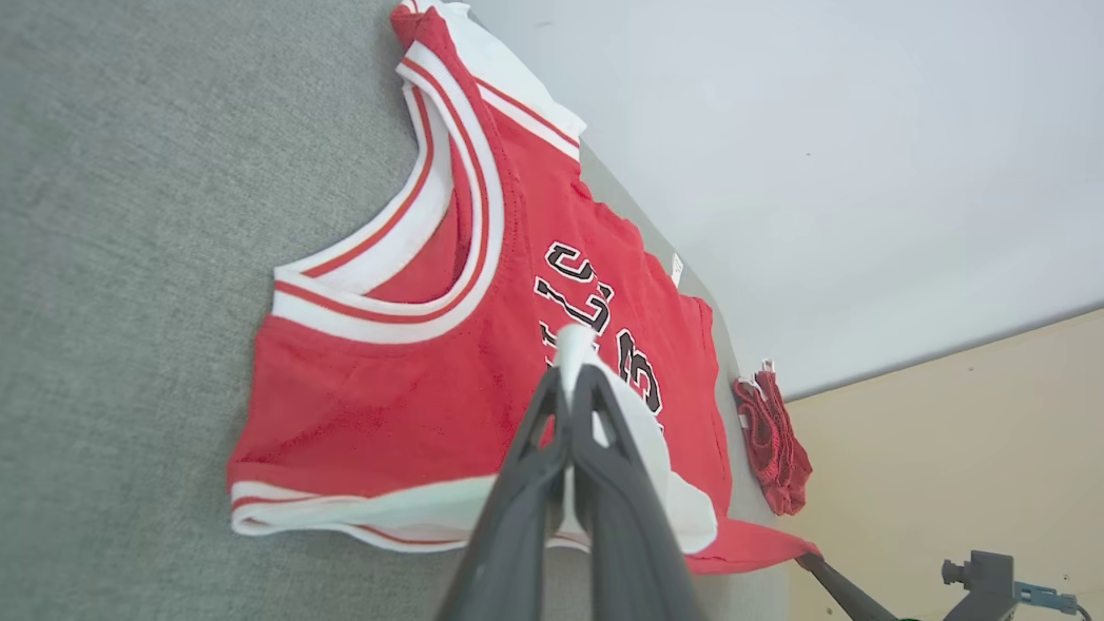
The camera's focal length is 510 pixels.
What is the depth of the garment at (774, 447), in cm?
63.3
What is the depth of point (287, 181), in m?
0.210
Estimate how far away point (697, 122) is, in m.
0.704
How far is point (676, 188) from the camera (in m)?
0.799
